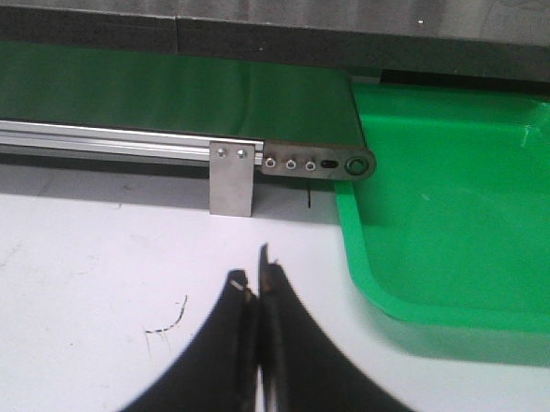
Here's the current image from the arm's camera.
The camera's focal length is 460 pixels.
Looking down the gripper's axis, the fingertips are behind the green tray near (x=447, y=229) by twenty-three centimetres.
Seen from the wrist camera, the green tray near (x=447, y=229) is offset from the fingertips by fifteen centimetres to the right.
